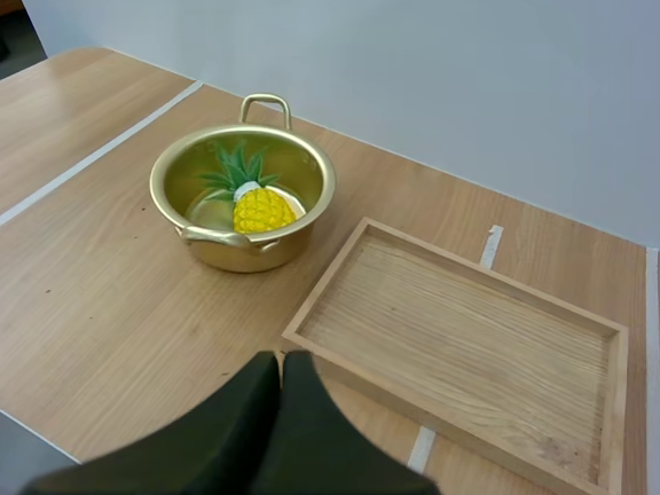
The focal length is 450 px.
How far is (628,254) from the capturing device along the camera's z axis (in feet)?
1.570

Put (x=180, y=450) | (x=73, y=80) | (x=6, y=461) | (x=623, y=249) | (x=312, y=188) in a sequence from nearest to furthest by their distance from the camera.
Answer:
(x=180, y=450) < (x=312, y=188) < (x=623, y=249) < (x=73, y=80) < (x=6, y=461)

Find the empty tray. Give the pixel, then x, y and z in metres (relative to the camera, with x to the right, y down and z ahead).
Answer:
(456, 315), at (0.114, 0.061, 0.398)

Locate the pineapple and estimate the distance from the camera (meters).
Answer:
[264,210], 0.396 meters

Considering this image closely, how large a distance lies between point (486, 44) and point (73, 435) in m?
0.484

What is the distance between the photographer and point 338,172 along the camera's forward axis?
1.736 feet

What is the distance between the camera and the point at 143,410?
327 mm

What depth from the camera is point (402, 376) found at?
0.355 meters

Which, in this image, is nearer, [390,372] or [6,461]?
[390,372]

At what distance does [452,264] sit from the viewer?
1.390 ft

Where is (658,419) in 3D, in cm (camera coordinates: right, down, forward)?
(26.8, 14.1, 35.6)

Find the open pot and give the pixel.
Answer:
(240, 251)

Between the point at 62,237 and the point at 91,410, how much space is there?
0.185 meters

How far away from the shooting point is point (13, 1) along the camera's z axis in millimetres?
2129

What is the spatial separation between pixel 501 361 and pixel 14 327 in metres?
0.404

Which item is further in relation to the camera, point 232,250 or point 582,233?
point 582,233

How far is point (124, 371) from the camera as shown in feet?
1.134

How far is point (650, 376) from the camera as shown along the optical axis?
38.2 cm

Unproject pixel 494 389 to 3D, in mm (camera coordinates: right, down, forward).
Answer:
(132, 114, 354)

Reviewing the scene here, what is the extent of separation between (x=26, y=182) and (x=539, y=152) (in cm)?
55.1
